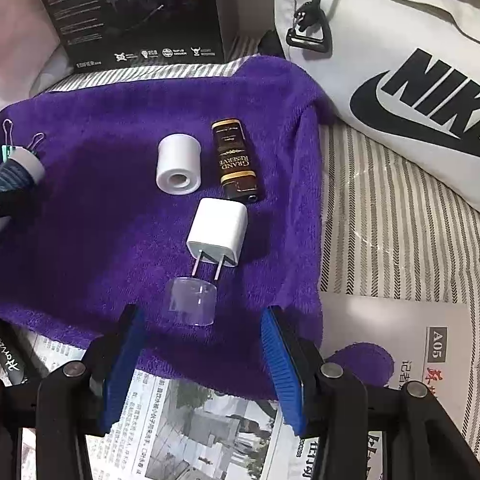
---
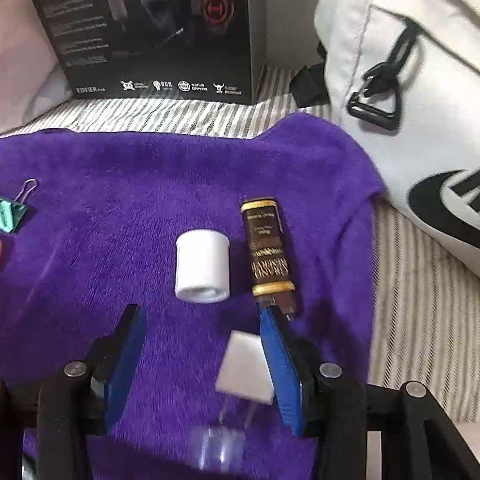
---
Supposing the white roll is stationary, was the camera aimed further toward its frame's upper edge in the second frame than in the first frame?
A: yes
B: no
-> A
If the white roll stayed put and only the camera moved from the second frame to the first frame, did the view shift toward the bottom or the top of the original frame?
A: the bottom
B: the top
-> A
